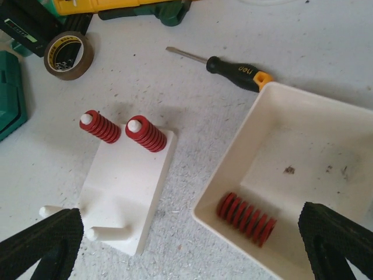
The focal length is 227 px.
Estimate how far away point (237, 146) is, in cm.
20.9
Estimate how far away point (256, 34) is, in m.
0.326
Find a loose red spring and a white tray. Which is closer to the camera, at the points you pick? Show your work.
Loose red spring: pixel (246, 217), depth ~ 21.7 cm
White tray: pixel (303, 146), depth ~ 24.4 cm
Compare the depths: 21.7 < 24.4
Closer: loose red spring
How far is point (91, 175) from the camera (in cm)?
32.7
